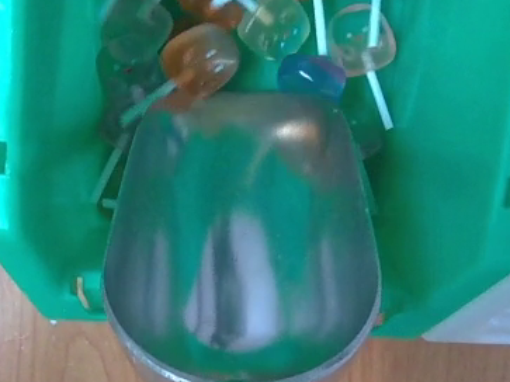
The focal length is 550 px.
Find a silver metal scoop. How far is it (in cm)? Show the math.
Location: (240, 278)
Edges: (104, 285), (371, 232)
Apparent size = sqrt((371 - 104)^2 + (285 - 232)^2) = 272 px
True size: about 5.9 cm
Depth = focal length * true size / apparent size = 550 * 5.9 / 272 = 11.9 cm
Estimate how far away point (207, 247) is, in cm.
12.1
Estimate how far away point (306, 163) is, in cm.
14.0
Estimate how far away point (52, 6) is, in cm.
12.4
